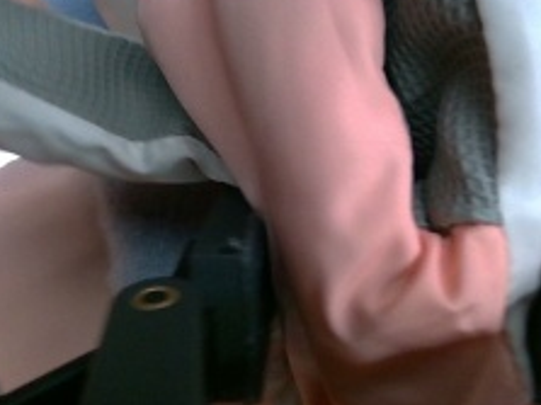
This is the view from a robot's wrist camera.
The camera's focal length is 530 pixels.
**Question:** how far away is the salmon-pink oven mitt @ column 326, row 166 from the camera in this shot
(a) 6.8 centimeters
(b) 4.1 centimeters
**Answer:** (a) 6.8 centimeters

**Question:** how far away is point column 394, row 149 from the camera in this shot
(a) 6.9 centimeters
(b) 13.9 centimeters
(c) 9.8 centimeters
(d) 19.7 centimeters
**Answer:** (a) 6.9 centimeters

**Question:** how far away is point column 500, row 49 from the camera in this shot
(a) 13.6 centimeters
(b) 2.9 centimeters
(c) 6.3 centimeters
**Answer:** (c) 6.3 centimeters

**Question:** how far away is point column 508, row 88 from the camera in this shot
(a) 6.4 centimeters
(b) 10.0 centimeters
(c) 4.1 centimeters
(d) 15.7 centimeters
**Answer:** (a) 6.4 centimeters

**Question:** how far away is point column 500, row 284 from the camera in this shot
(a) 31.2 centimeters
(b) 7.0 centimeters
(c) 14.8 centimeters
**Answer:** (b) 7.0 centimeters

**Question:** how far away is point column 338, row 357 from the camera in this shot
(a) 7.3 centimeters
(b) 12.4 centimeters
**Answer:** (a) 7.3 centimeters

